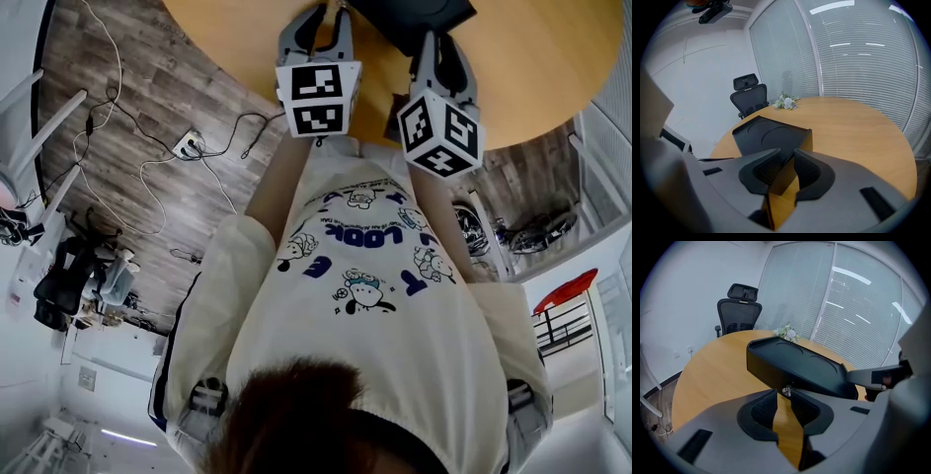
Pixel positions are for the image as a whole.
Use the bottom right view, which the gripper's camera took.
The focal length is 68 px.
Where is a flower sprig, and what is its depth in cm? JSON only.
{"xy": [786, 333], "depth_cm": 47.8}
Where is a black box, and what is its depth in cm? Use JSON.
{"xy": [797, 361], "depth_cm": 14.5}
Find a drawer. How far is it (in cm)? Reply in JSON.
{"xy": [768, 374], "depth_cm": 13.6}
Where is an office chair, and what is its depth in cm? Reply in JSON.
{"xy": [739, 310], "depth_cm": 58.6}
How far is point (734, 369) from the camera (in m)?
0.16
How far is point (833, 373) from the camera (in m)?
0.14
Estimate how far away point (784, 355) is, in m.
0.16
